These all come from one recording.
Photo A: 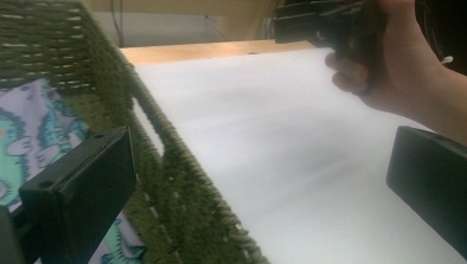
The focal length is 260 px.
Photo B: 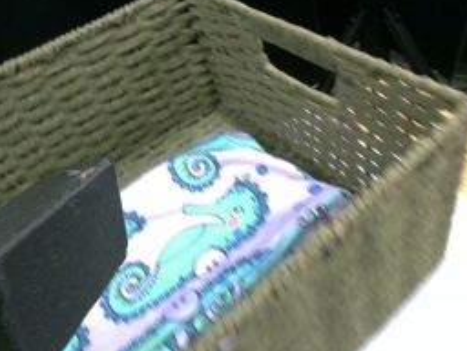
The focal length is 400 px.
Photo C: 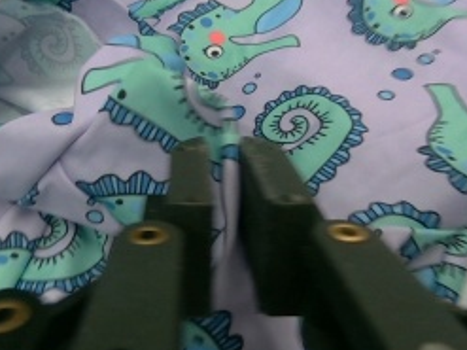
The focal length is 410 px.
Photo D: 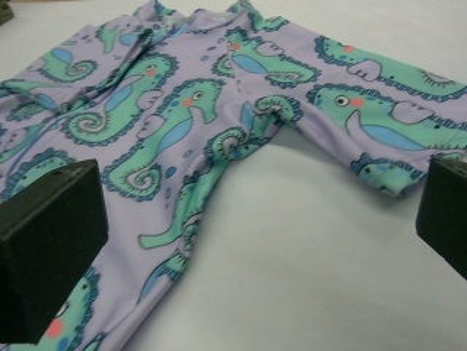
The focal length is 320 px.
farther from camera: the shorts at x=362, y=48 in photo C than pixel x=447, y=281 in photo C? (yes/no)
Yes.
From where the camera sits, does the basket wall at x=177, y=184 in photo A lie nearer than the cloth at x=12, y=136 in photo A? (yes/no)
Yes.
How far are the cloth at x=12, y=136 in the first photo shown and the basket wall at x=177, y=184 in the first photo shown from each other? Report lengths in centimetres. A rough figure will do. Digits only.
19
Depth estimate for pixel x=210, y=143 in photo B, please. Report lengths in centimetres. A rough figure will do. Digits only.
31
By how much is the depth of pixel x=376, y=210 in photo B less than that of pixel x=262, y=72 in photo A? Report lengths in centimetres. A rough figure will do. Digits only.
38
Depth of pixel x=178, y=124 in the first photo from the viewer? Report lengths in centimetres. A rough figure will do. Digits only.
35
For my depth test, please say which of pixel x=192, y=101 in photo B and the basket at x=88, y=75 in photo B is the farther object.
pixel x=192, y=101 in photo B
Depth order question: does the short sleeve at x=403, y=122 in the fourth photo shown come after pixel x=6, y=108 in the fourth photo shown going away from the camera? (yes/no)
No.
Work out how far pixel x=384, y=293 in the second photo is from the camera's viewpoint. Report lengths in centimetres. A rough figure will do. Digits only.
19
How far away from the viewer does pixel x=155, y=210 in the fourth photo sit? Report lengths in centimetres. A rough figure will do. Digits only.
18
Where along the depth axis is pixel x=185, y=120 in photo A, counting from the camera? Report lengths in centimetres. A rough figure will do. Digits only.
36
